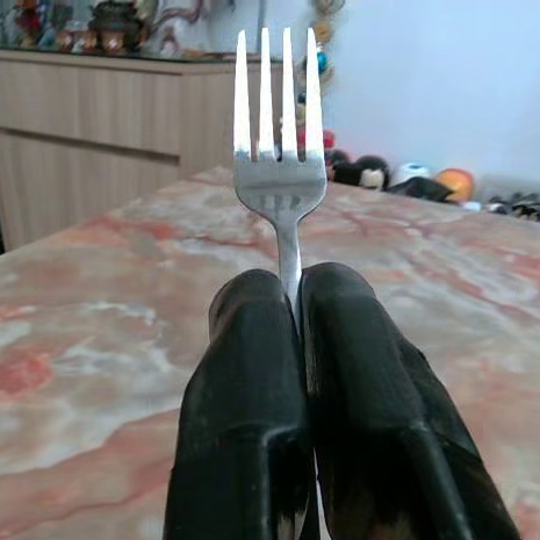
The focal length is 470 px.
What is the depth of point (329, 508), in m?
0.073
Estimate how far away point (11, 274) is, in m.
0.437
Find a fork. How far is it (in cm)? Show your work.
Position in the image: (286, 188)
Endpoints: (234, 180), (325, 180)
Size in pixels = 325 − 234 = 91 px
Real size ≈ 2.4 cm
Depth = focal length × real size ÷ size in pixels = 470 × 2.4 ÷ 91 = 12.4 cm
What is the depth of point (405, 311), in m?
0.423
